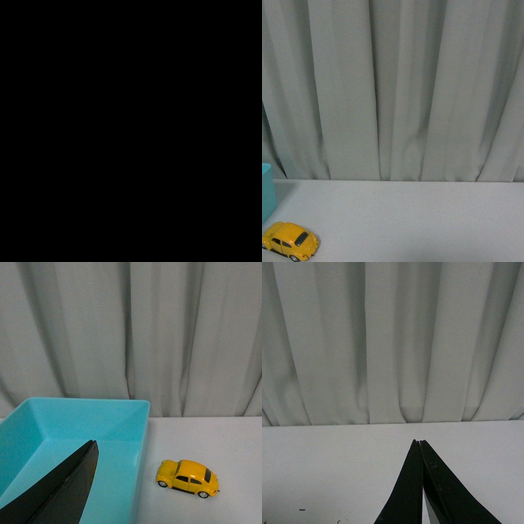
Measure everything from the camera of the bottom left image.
What about the toy at x=187, y=477, within 14 cm of the jaw tips?
no

